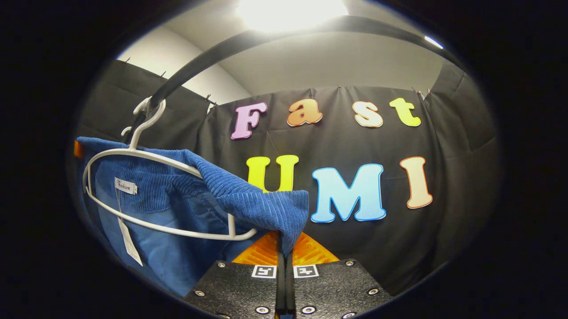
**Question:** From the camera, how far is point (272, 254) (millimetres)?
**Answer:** 83

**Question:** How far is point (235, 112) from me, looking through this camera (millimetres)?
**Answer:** 984

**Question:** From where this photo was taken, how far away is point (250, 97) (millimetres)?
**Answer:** 983

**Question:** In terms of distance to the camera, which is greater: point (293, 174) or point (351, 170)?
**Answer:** point (293, 174)

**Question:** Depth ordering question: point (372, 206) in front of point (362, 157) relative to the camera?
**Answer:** yes

